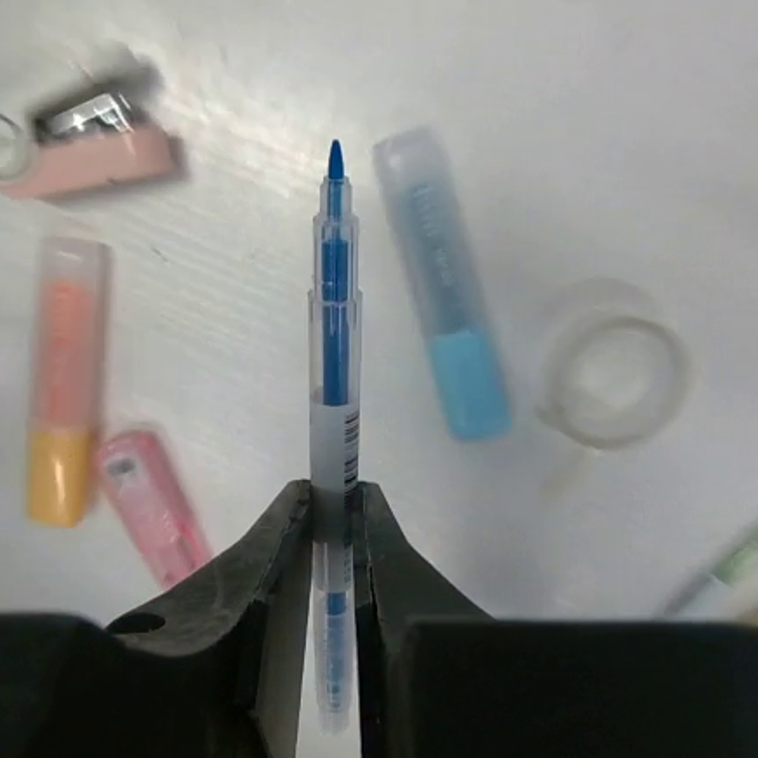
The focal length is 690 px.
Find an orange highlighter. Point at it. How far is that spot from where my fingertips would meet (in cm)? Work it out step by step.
Where the fingertips would meet: at (332, 500), depth ≈ 14.9 cm
Orange highlighter: at (75, 265), depth ≈ 25.7 cm
Ahead = object depth - fingertip depth = 25.7 - 14.9 = 10.8 cm
Right of the fingertips ≈ -10.2 cm
Down from the fingertips ≈ -7.5 cm
Distance = √(ahead² + right² + down²) = √(10.8² + (-10.2)² + (-7.5)²) = 16.6 cm
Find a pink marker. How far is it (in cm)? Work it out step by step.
Pixel: (141, 485)
Edges: (124, 521), (182, 490)
Size in the image = √((182 - 124)² + (521 - 490)²) = 66 px
True size ≈ 2.7 cm
Depth = focal length × true size / size in the image = 690 × 2.7 / 66 = 28.2 cm
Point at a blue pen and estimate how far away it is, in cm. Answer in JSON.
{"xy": [334, 296], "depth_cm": 12.1}
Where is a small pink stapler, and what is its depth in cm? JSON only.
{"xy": [63, 134], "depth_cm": 23.3}
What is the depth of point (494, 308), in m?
0.27
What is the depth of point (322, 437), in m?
0.14
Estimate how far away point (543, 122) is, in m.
0.24
